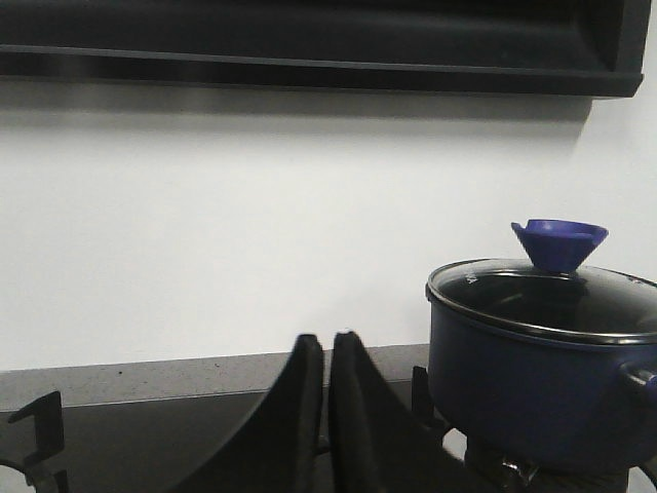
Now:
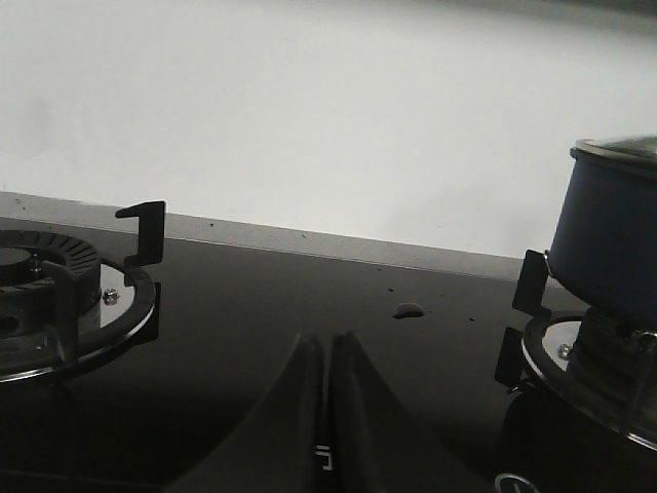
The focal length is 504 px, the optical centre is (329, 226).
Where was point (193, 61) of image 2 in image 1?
[79, 219]
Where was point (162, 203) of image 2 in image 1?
[56, 394]
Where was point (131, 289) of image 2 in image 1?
[33, 489]
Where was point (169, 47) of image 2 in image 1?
[53, 210]
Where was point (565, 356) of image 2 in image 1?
hidden
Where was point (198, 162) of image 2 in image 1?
[98, 313]
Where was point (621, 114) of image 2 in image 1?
[483, 204]
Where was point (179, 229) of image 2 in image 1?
[85, 387]
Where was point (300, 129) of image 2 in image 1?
[197, 264]
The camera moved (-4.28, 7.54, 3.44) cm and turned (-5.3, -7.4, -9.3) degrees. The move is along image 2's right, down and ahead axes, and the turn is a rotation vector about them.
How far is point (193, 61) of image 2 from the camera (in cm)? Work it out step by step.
In image 1: (79, 219)
Lens distortion: small
Corrected for the turn = (79, 219) rotated by (5.3, 7.4, 9.3) degrees = (161, 140)
Shift in y = 140 - 61 = 79 px
Pixels from centre = 140 - 226 = -86 px
Depth = (focal length × move down - pixels from centre × move ahead) / shift = (504 × 7.54 - (-86) × 3.44) / 79 = (3800.16 - (-295.84)) / 79 = 4096 / 79 = 51.8 cm
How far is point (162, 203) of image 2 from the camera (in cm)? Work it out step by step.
In image 1: (56, 394)
Lens distortion: small
Corrected for the turn = (56, 394) rotated by (5.3, 7.4, 9.3) degrees = (122, 298)
Shift in y = 298 - 203 = 95 px
Pixels from centre = 298 - 226 = 72 px
Depth = (focal length × move down - pixels from centre × move ahead) / shift = (504 × 7.54 - 72 × 3.44) / 95 = (3800.16 - 247.68) / 95 = 3552.48 / 95 = 37.4 cm
